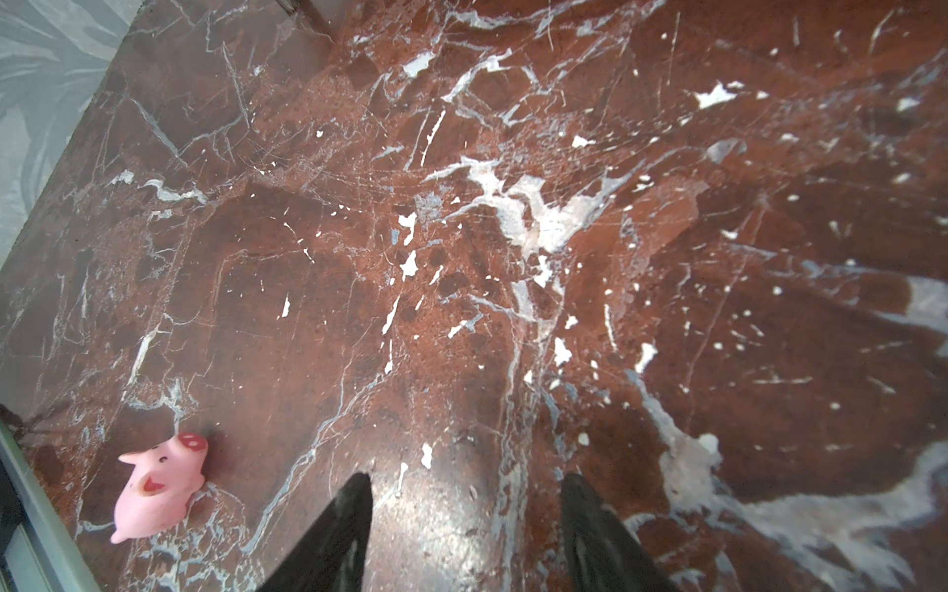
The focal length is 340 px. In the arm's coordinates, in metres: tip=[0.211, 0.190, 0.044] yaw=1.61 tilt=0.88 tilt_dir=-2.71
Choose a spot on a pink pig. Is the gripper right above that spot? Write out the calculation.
Pink pig: pixel (166, 477)
Going straight down, the gripper lands at: (497, 471)
Offset right in the picture ≈ -0.167 m
Offset up in the picture ≈ -0.007 m
Picture right, in the arm's axes = (cos(yaw), sin(yaw)) = (cos(1.61), sin(1.61)) = (-0.039, 0.999)
Picture up, in the arm's axes = (-sin(yaw), cos(yaw)) = (-0.999, -0.039)
Move = offset right · picture right + offset up · picture up = -0.167 · (-0.039, 0.999) + (-0.007) · (-0.999, -0.039) = (0.014, -0.167) m
Goal = tip + move = (0.211, 0.190) + (0.014, -0.167) = (0.225, 0.023) m
Distance to move = √(0.014² + (-0.167)²) = 0.168 m
Lined up (within 0.02 m)? 0.168 ≥ 0.02, so no
